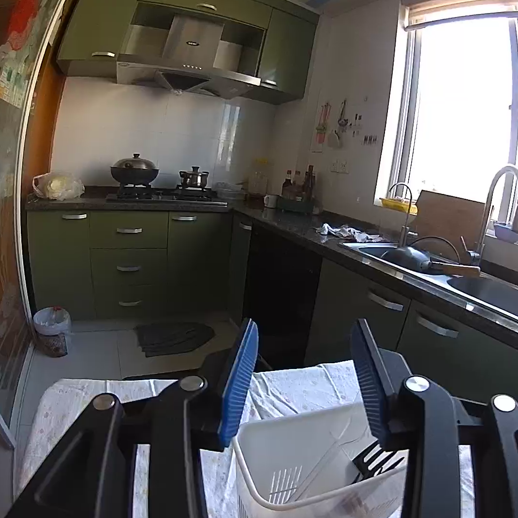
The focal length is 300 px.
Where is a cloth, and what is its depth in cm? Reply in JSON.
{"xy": [349, 233], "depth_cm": 128.7}
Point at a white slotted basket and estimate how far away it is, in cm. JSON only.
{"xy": [280, 454], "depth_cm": 16.9}
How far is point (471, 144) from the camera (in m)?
1.239
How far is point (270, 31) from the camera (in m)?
1.684
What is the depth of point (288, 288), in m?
1.312
